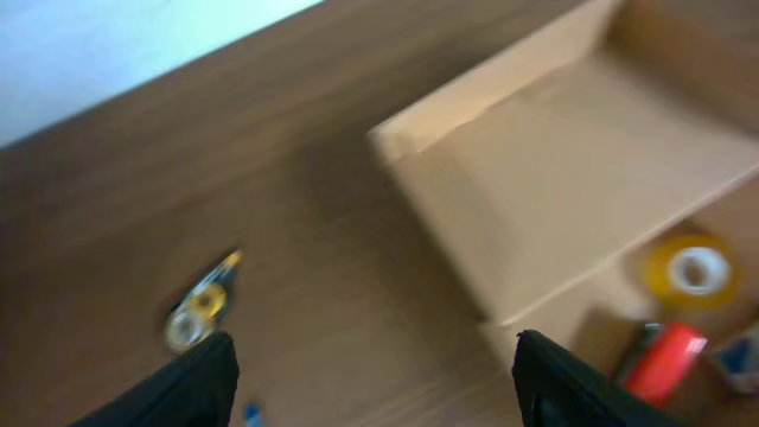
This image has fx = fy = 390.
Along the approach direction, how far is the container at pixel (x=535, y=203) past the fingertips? 14.8 cm
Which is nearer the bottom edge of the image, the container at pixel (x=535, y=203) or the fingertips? the fingertips
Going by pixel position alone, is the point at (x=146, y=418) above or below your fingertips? below
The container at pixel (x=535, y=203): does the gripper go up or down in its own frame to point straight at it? down
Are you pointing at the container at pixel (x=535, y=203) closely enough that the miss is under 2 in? no
